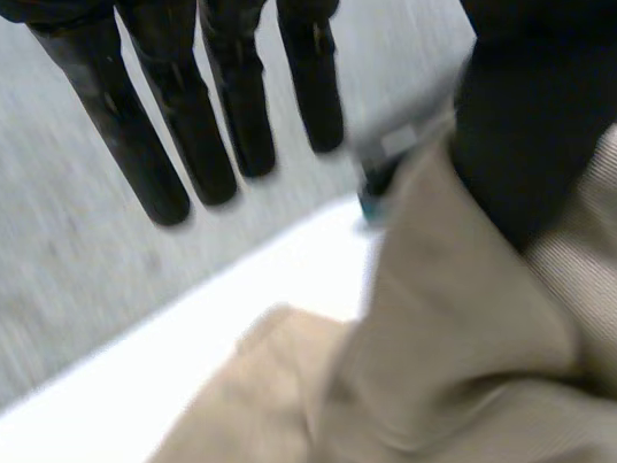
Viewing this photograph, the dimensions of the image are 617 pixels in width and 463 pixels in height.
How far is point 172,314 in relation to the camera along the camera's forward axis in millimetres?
632

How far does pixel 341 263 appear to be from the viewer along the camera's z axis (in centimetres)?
56.5

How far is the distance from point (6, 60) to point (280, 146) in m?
0.45

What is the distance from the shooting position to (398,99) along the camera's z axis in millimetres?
1171

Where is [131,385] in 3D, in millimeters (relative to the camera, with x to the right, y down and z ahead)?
(-179, 156, 447)

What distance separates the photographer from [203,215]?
28.80 inches

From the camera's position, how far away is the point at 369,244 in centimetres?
59.5

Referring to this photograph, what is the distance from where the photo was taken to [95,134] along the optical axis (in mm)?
621

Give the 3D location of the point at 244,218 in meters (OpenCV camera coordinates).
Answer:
(-0.112, -0.021, 0.790)

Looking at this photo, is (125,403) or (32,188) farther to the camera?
(32,188)

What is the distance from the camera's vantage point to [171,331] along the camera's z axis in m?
0.56

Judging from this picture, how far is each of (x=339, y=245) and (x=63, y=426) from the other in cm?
39.5

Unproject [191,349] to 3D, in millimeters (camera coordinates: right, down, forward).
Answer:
(-126, 128, 480)

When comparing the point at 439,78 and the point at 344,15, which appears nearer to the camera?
the point at 344,15

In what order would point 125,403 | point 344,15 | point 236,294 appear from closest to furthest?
1. point 125,403
2. point 236,294
3. point 344,15

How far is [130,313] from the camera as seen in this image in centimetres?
63.2

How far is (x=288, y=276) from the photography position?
59.4 cm

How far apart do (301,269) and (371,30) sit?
2.480 ft

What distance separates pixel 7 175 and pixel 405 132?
482mm

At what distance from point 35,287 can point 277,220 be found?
0.42 metres

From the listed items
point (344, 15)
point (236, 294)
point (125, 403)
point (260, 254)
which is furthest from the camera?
point (344, 15)

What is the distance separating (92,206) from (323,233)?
34.3 centimetres

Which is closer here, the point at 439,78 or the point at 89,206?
the point at 89,206
